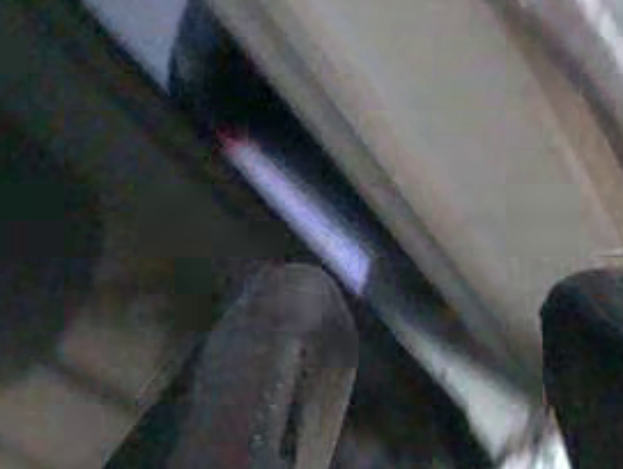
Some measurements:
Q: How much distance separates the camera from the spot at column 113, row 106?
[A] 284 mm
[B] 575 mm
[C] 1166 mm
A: B
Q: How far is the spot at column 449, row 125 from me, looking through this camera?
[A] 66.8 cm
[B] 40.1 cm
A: A
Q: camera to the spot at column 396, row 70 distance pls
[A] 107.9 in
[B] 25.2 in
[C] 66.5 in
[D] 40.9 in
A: B
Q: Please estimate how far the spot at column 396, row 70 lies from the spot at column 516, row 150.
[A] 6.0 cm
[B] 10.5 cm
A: B
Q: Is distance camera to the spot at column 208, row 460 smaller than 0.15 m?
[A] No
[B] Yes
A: B
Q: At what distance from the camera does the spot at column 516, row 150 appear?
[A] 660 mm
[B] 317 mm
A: A
